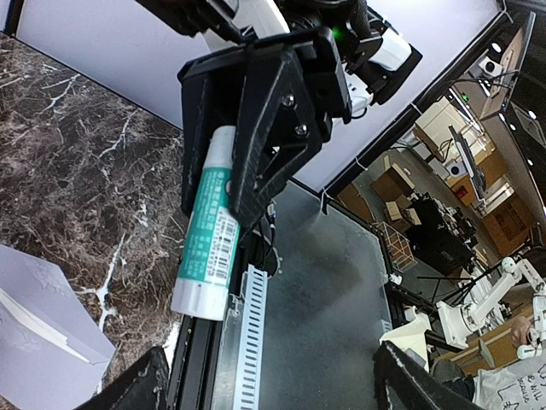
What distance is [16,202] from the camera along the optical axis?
297 mm

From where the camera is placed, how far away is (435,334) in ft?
2.280

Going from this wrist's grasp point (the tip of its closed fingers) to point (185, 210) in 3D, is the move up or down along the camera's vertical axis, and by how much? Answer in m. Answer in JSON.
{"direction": "up", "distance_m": 0.052}

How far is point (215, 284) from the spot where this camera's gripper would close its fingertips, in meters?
0.039

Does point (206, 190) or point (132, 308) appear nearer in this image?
point (206, 190)

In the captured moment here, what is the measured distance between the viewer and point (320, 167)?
757 millimetres

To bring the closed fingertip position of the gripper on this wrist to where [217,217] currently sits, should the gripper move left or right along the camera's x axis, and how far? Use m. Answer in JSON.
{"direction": "left", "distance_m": 0.023}

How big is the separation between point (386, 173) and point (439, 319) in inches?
113.05

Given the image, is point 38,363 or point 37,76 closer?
point 38,363

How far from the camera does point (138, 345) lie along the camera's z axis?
0.990 ft

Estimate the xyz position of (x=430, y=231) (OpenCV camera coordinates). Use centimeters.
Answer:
(191.7, 28.8, 303.7)

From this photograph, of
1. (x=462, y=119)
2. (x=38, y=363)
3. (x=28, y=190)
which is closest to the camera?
(x=38, y=363)

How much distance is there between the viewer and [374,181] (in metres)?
3.436

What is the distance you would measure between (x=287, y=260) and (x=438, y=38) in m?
0.592

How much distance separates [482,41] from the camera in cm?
46.7

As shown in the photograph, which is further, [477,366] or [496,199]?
[496,199]

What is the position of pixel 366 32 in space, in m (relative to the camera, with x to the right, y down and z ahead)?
(0.089, -0.154, 0.218)

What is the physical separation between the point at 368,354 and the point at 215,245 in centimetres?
54.4

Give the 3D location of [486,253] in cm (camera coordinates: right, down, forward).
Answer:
(353.1, 74.9, 371.8)

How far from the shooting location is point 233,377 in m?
0.342

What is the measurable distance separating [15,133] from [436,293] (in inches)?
143.33

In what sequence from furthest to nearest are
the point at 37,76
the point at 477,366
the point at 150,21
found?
the point at 477,366, the point at 150,21, the point at 37,76

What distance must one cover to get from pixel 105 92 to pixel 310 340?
64.8cm

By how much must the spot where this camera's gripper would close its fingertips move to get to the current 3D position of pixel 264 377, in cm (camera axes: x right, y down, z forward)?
(-0.4, 18.8, 27.6)

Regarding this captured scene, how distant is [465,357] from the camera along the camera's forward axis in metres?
1.301

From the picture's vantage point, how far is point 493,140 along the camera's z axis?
13.707ft

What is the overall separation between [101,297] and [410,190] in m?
3.613
